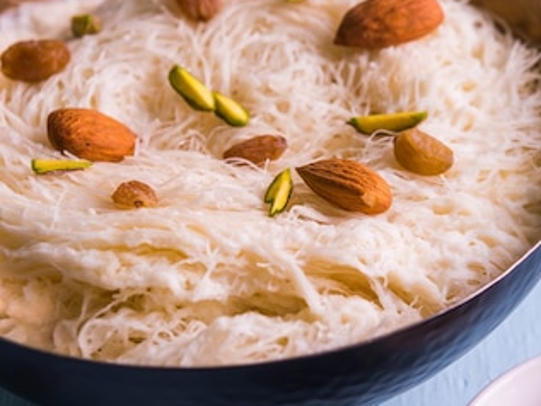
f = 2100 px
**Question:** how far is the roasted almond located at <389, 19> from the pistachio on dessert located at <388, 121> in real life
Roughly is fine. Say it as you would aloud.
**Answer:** three centimetres

